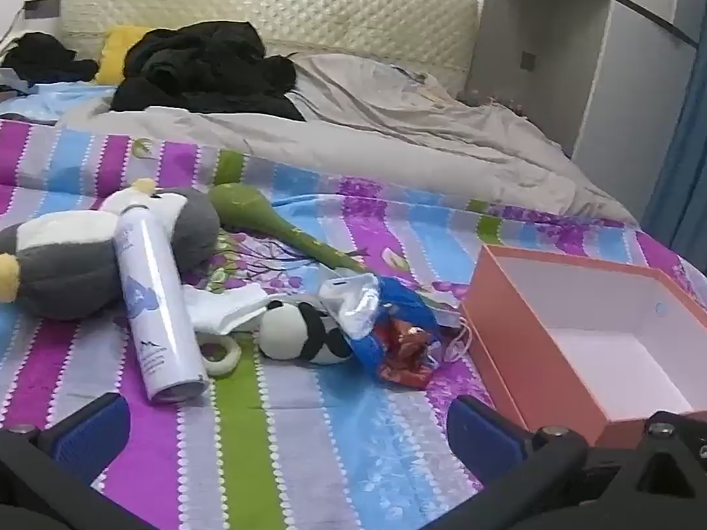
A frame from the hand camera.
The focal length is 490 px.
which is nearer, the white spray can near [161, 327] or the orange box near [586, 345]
the white spray can
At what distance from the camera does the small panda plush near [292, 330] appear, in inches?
20.2 in
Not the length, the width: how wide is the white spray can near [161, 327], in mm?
58 mm
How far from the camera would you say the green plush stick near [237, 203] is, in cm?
75.7 cm
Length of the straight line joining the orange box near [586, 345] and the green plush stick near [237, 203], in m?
0.573 m
